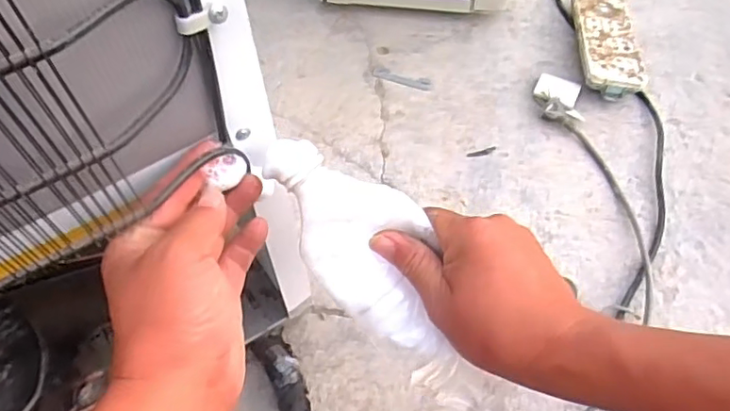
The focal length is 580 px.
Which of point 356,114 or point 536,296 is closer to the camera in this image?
point 536,296

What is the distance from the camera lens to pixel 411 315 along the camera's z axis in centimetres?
39.2

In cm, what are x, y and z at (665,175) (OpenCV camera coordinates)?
(39.2, -3.9, 75.3)

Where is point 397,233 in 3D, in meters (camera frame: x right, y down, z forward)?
(0.021, 0.018, 0.376)

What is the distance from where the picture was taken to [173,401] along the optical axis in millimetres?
266

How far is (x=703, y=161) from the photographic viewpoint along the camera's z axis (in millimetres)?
776

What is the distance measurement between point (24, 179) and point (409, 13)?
0.798 metres

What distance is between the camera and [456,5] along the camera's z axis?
91.8 cm

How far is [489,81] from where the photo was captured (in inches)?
34.11

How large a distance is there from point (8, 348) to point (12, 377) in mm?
24

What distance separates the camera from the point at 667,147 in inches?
30.81

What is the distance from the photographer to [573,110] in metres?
0.823

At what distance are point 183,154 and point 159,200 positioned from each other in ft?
0.115

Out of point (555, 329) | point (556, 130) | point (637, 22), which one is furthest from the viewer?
point (637, 22)

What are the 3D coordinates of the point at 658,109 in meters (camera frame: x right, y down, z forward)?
(0.423, -0.138, 0.830)

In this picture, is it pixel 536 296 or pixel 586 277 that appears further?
pixel 586 277

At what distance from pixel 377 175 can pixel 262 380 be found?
0.304 metres

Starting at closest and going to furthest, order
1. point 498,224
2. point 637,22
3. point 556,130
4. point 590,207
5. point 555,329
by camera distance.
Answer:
point 555,329
point 498,224
point 590,207
point 556,130
point 637,22

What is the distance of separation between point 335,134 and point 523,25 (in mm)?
380

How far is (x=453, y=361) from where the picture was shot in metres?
0.395

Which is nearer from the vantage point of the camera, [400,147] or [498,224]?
[498,224]

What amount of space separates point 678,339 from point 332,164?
1.811 feet

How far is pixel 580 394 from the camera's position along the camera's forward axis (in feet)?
1.007
